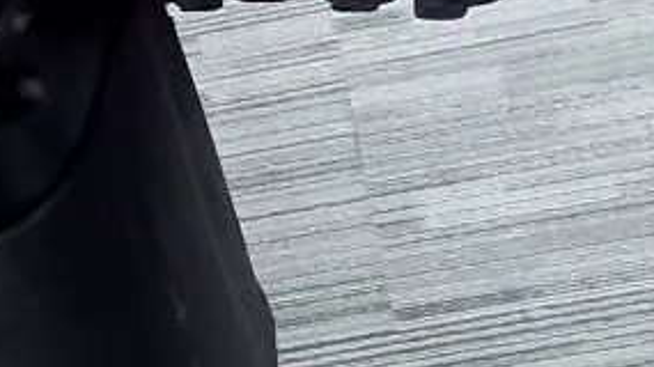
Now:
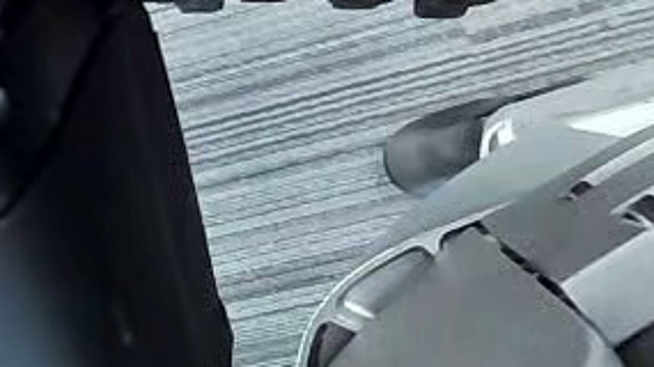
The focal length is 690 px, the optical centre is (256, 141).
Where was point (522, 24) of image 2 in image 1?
[438, 310]
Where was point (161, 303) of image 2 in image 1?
on the gripper
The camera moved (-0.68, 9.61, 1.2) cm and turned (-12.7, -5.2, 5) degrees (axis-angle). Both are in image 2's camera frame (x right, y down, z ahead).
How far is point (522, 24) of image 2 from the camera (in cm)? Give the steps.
Same point in image 1: (438, 310)
Lens distortion: small
Without the rotation = (438, 310) rotated by (12.7, 5.2, -5) degrees = (509, 137)
Disparity in y = 137 - 24 = 113 px
Pixels from centre = 137 - 141 = -4 px
Depth = (focal length · move down - pixels from centre · move ahead) / disparity = (690 · 9.61 - (-4) · 1.2) / 113 = (6630.9 - (-4.8)) / 113 = 6635.7 / 113 = 58.7 cm
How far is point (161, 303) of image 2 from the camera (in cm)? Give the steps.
Same point in image 1: it moves with the camera, so can't triangulate
Depth by eye ≈ 6.4 cm
